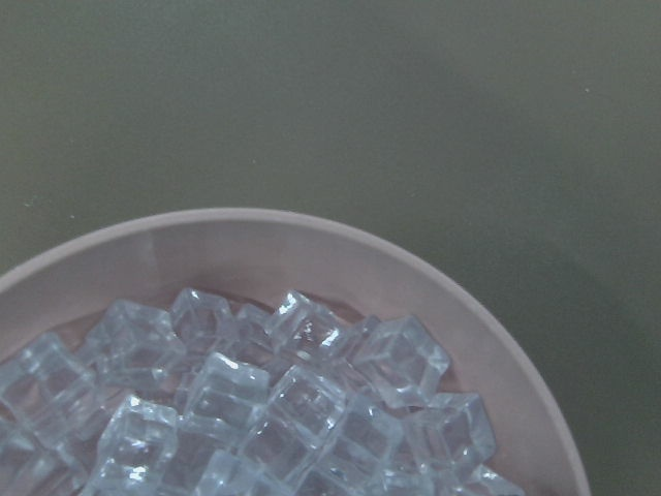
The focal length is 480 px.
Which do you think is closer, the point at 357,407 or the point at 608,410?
the point at 357,407

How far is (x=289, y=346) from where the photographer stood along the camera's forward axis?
7.05 inches

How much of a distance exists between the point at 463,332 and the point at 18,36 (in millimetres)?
242

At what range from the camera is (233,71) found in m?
0.242

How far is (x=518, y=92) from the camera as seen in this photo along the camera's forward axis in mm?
267

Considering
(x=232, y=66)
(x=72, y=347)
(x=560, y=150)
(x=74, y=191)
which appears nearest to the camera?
(x=72, y=347)

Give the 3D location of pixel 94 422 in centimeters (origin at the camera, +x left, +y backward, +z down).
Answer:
(7.8, -15.7, 5.6)

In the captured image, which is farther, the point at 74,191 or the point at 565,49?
the point at 565,49

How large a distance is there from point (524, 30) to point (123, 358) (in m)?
0.266

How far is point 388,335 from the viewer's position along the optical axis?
172mm

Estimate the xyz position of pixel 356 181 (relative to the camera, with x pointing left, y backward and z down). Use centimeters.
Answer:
(-1.3, -24.4, -3.5)

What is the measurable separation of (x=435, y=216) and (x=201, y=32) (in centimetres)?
15.1

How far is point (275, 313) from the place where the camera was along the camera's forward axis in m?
0.181

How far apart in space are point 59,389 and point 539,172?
244 millimetres

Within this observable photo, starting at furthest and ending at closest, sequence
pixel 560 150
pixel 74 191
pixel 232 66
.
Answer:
pixel 560 150
pixel 232 66
pixel 74 191

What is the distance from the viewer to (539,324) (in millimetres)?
248

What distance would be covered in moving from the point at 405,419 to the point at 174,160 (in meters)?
0.156

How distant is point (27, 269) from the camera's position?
12.4 centimetres

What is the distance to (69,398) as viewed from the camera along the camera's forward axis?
0.506 ft

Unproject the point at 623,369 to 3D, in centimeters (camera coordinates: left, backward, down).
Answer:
(-15.4, -25.3, 6.3)

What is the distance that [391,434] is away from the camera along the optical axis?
0.171m

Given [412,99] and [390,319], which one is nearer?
[390,319]

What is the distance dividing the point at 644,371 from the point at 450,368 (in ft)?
0.480
